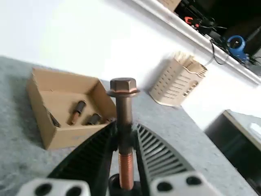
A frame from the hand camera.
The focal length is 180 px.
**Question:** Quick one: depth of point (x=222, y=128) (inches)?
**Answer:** Approx. 54.2 inches.

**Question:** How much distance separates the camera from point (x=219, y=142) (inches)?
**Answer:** Approx. 54.8 inches.

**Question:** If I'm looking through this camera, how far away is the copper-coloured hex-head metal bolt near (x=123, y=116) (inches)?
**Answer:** Approx. 4.4 inches.

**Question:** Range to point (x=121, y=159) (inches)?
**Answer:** Approx. 4.6 inches.

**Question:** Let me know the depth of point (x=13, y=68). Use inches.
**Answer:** Approx. 15.7 inches.

